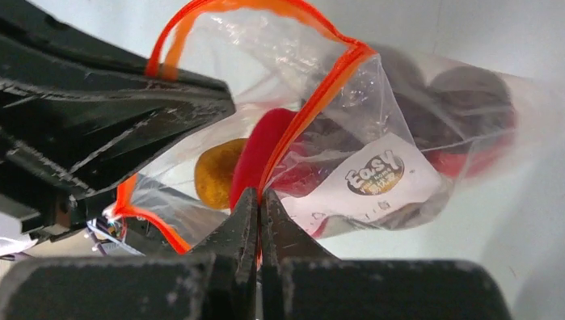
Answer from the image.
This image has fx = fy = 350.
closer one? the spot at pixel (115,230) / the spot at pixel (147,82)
The spot at pixel (147,82)
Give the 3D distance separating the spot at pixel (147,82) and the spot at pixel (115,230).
Approx. 0.513 m
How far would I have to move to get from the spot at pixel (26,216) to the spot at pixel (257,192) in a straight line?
Approx. 0.104 m
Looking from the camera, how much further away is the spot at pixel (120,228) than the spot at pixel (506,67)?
Approx. 0.225 m
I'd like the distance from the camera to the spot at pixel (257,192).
Approx. 0.135 m
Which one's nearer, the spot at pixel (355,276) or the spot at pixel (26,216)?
The spot at pixel (355,276)
